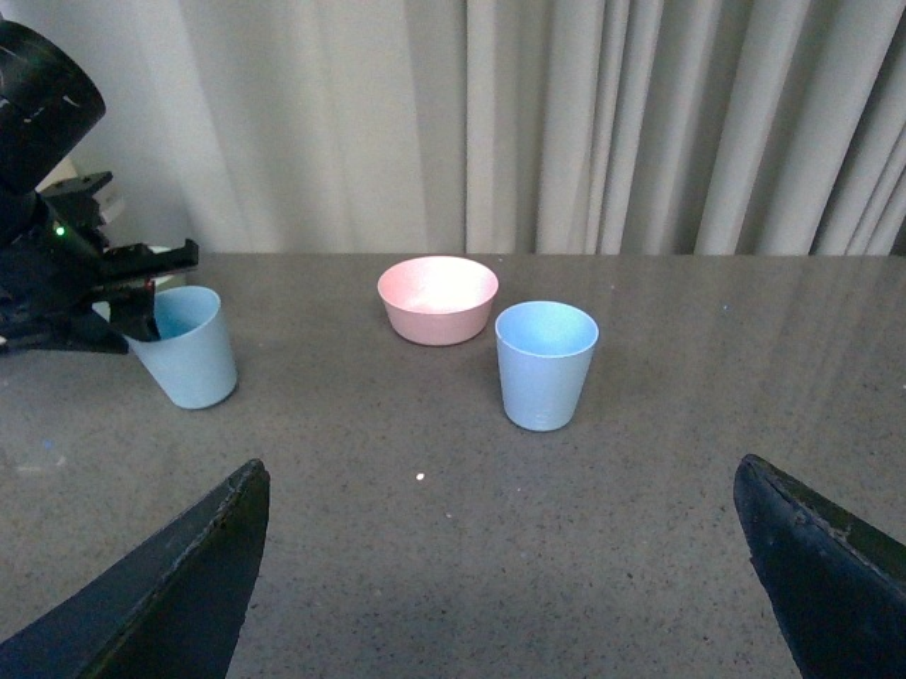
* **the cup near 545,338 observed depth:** 463 millimetres
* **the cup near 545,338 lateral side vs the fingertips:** right
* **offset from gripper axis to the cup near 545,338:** right: 66 millimetres, down: 157 millimetres
